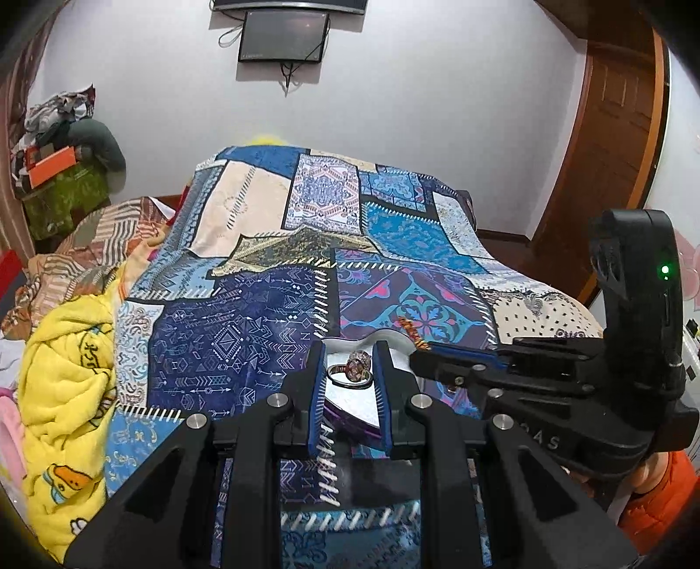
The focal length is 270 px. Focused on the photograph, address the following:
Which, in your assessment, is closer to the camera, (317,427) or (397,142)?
(317,427)

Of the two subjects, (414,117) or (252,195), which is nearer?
(252,195)

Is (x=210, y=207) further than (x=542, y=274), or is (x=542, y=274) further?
(x=542, y=274)

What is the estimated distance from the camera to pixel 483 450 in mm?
61

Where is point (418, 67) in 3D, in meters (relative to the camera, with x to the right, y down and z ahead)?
(0.357, -1.148, 1.063)

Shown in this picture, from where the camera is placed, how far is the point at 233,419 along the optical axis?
6.9cm

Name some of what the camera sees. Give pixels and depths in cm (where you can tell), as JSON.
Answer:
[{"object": "heart-shaped tin", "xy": [396, 341], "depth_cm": 23.2}, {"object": "stone-set ring", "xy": [354, 370]}]

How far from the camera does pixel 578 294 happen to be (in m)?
1.408

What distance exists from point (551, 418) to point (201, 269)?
37.7 centimetres

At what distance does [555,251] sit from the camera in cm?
164.4

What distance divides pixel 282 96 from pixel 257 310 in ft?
4.213

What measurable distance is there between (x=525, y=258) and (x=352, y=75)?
180.6 cm

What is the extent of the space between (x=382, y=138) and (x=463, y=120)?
53.3 cm

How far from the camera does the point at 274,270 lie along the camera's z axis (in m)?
0.302

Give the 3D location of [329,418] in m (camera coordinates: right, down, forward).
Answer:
(-0.016, 0.101, 0.181)

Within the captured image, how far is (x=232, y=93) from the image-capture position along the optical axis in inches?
39.19

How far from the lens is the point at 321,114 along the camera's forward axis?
1178mm

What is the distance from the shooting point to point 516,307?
33.6 centimetres
